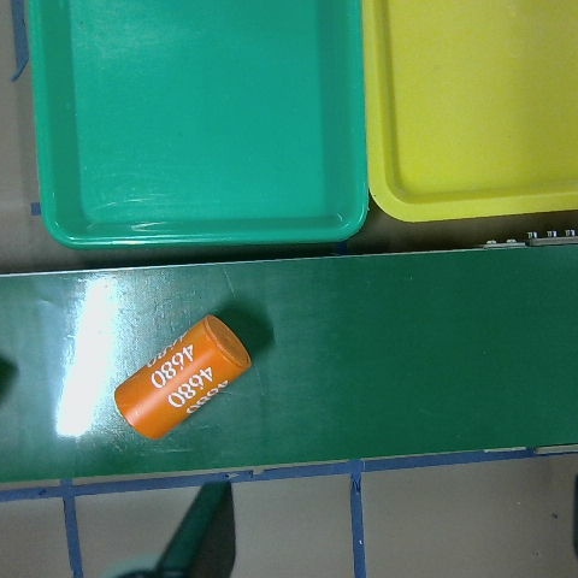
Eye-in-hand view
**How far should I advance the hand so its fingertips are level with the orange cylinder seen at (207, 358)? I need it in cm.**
21.1cm

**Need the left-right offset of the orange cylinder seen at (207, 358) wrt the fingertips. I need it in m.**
0.113m left

